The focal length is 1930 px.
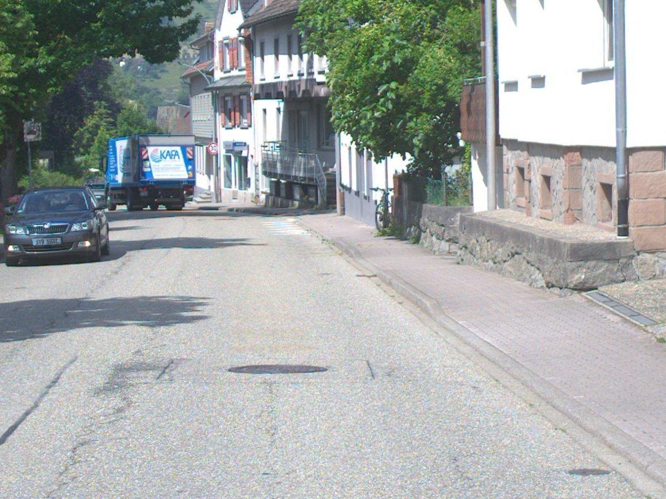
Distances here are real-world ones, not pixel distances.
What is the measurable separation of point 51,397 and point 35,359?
3.14 metres

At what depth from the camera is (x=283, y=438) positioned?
11.7 m

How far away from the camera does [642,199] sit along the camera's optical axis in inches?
844

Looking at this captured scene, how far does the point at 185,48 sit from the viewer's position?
6954 cm

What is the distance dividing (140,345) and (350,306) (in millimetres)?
5977

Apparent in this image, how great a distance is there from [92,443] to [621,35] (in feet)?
45.6

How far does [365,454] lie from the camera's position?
10900mm

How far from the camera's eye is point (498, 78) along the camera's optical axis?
32748mm

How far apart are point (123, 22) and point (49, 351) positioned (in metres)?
49.2

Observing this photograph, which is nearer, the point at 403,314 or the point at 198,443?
the point at 198,443

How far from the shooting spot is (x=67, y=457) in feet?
35.3

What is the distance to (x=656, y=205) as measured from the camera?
21229mm

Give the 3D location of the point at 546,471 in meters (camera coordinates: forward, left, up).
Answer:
(10.36, -1.14, -1.18)

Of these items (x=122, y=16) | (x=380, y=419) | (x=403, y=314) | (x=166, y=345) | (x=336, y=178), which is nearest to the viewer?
(x=380, y=419)

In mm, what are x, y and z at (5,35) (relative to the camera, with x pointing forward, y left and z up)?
(51366, 8740, 5673)

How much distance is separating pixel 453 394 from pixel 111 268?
63.7ft

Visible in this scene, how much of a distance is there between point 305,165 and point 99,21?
470 inches

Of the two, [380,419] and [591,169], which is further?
[591,169]

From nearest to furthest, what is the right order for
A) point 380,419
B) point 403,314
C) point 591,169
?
1. point 380,419
2. point 403,314
3. point 591,169

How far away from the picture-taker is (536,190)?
30.2 m

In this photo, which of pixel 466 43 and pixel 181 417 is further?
pixel 466 43

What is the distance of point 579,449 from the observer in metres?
11.2

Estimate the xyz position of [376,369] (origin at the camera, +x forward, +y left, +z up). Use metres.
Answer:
(15.86, -0.36, -0.97)
